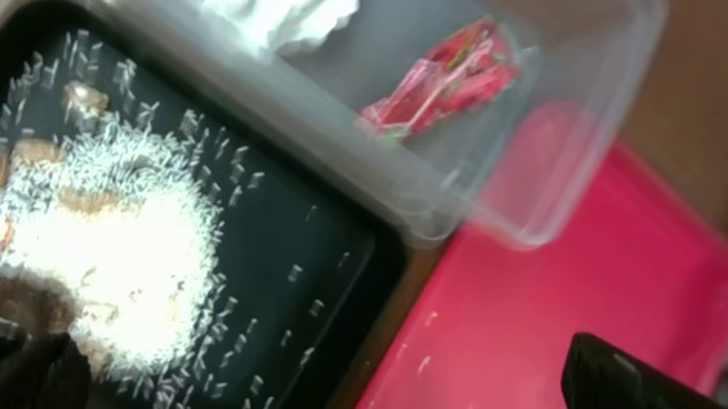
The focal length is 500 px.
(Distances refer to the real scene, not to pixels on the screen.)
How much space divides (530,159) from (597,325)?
0.609ft

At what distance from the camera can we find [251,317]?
0.325 metres

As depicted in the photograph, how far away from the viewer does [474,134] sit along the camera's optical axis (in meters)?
0.384

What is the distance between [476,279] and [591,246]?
11.6cm

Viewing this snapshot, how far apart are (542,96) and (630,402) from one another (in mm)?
327

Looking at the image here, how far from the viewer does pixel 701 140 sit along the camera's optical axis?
0.490 meters

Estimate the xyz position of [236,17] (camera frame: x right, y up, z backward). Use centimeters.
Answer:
(-7.7, 11.3, -29.2)

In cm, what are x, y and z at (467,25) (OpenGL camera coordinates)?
(7.8, 13.7, -38.2)

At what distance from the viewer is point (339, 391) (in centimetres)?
31.0

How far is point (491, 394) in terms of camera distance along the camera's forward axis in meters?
0.399

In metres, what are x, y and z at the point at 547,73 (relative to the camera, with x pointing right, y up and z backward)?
(0.137, 0.099, -0.382)

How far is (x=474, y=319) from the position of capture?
39.2cm

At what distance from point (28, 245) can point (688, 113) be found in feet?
1.799

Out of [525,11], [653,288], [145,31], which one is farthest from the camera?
[653,288]

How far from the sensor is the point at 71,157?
280 mm

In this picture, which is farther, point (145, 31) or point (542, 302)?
point (542, 302)

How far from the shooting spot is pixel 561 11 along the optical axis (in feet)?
1.179

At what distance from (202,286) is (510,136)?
247 millimetres

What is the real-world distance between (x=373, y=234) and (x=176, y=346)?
0.149 metres

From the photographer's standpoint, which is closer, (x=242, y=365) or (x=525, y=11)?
(x=242, y=365)

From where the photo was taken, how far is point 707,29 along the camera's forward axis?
1.608ft

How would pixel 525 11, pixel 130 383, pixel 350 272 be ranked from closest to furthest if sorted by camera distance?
pixel 130 383
pixel 350 272
pixel 525 11

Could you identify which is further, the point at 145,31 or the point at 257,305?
the point at 257,305
